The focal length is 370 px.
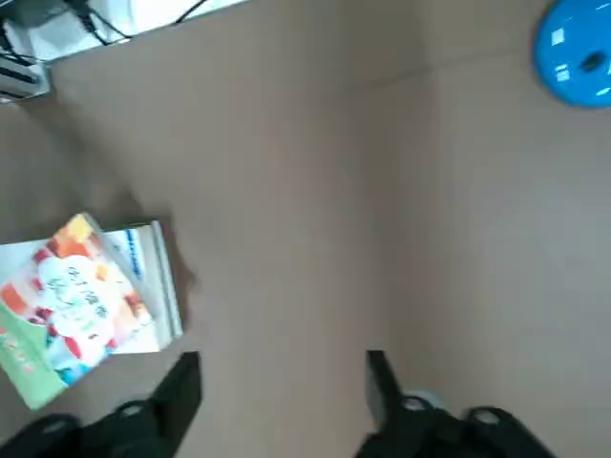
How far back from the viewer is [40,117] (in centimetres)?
52.9

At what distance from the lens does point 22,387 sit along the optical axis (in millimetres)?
515

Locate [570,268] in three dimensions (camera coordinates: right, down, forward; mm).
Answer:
(329, 47, 457)

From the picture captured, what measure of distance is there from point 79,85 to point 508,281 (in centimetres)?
63.9

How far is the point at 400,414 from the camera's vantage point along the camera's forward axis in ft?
0.320

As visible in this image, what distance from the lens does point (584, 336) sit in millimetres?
464

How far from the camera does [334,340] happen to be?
50.8 centimetres

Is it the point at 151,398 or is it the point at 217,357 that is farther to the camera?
the point at 217,357

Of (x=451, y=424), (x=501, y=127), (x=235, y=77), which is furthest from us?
(x=235, y=77)

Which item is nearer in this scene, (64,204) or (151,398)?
(151,398)

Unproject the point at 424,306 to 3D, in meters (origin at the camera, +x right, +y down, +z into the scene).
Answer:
(0.155, 0.100, 0.487)

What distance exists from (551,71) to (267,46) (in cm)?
34.2

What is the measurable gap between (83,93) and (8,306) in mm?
314

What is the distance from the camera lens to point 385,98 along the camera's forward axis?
46.4 centimetres

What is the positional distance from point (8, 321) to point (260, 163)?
41.0 centimetres

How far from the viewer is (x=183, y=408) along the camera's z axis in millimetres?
124

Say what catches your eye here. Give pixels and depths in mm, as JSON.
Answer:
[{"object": "books", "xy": [81, 301], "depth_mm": 487}]

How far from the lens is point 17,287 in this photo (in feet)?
1.641
